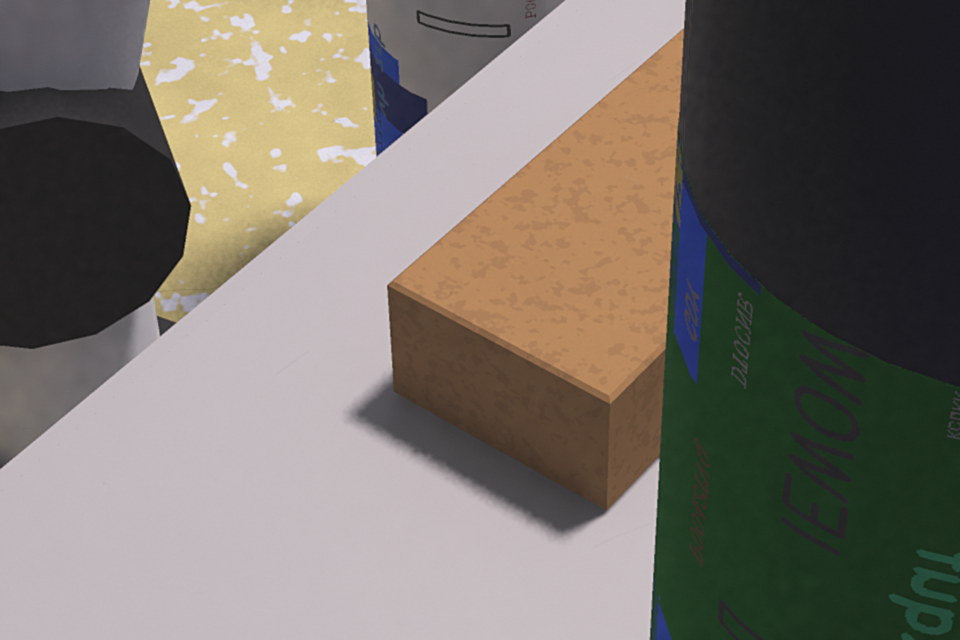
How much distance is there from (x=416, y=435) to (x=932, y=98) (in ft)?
0.753

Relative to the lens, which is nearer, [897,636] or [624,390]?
[897,636]

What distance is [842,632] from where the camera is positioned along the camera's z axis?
23.8cm

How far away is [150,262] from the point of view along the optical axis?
0.570 metres

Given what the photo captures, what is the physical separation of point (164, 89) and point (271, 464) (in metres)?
0.427

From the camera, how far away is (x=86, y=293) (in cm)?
57.0

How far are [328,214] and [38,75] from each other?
11.8cm

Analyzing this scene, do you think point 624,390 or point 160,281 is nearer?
point 624,390

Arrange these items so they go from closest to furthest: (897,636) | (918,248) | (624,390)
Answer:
(918,248) < (897,636) < (624,390)

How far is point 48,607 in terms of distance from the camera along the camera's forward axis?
0.383 metres

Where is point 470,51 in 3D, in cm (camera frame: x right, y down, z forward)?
(-0.3, -7.3, 62.1)

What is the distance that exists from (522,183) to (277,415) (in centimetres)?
6.1

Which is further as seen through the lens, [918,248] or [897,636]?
[897,636]

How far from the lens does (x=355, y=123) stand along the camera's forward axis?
79.6 cm

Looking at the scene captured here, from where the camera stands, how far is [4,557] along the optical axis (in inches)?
15.38

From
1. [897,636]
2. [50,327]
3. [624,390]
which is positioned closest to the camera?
[897,636]

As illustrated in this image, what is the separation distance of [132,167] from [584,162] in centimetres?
16.5

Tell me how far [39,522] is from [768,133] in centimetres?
22.2

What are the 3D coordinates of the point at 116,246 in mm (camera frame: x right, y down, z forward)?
(-89, -18, 563)

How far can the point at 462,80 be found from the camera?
2.064 ft

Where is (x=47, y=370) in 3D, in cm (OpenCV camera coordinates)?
(-11.3, 1.3, 59.9)

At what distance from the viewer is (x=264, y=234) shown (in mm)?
756

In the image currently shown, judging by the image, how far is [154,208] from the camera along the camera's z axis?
1.833 feet
